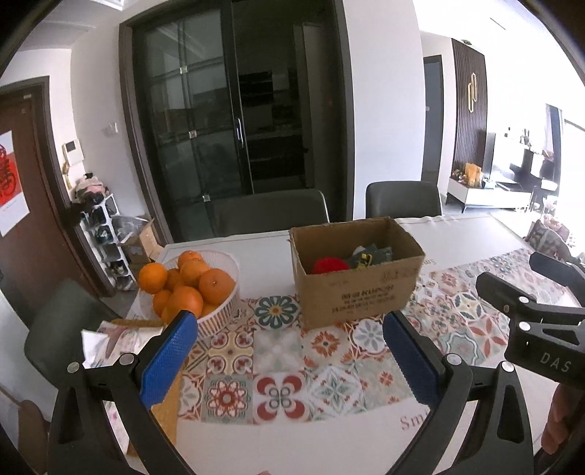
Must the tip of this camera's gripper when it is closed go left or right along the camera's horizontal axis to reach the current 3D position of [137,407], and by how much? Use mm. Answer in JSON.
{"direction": "left", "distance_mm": 46}

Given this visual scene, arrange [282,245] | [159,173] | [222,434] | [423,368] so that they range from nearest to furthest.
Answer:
[423,368]
[222,434]
[282,245]
[159,173]

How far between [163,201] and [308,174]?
1201mm

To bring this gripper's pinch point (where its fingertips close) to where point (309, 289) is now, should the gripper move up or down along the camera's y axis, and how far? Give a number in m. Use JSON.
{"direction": "down", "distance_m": 0.031}

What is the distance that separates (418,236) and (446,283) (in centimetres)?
23.4

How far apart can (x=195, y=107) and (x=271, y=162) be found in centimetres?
78.0

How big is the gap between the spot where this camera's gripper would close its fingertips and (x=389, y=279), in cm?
30.1

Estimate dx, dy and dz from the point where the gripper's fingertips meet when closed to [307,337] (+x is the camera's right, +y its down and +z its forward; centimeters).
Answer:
(3.4, 14.2, 28.9)

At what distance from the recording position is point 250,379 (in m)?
0.349

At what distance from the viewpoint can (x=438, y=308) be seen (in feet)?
1.399

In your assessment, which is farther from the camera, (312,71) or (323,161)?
(323,161)

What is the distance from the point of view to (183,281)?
1.453 feet

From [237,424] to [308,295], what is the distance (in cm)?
25.8

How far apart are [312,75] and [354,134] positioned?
0.558 meters

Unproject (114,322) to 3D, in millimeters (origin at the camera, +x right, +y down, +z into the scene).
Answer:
(-331, 140, 312)

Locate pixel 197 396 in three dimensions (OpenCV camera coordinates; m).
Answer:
(-0.166, 0.268, 0.316)

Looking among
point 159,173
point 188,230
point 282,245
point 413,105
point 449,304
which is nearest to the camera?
point 449,304

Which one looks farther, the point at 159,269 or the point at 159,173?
the point at 159,173

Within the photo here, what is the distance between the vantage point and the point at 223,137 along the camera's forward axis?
4.524 feet

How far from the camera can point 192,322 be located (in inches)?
4.13

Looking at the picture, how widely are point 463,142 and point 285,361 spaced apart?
320.6 centimetres

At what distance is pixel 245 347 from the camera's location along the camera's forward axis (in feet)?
1.342

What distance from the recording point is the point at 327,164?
1678mm

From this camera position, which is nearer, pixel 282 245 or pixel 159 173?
pixel 282 245

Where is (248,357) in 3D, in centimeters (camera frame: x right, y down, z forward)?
(-7.9, 20.8, 39.0)

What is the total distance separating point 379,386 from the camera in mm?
312

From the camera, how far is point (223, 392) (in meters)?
0.329
